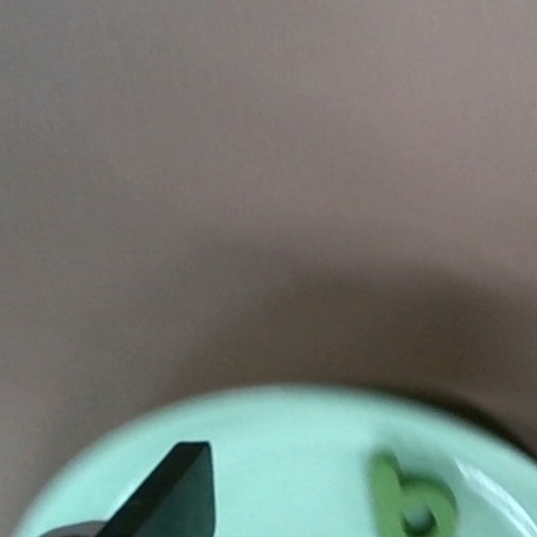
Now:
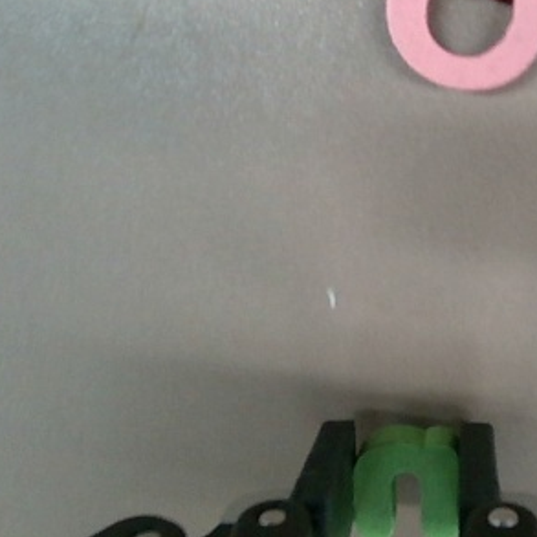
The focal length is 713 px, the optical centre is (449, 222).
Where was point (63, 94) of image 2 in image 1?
out of view
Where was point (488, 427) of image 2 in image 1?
on the gripper
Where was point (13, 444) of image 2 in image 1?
out of view
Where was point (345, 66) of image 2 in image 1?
out of view
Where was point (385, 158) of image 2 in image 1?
out of view
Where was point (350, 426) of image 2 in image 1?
on the gripper
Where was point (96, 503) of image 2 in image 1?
out of view
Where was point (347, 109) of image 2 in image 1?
out of view
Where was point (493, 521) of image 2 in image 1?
on the gripper
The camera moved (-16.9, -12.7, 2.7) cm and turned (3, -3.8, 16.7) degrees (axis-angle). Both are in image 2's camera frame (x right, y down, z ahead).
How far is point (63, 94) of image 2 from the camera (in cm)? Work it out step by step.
In image 1: out of view, so can't triangulate
Estimated depth: about 15.5 cm
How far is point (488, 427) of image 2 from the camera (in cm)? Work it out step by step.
In image 1: it moves with the camera, so can't triangulate
Estimated depth: about 15.7 cm
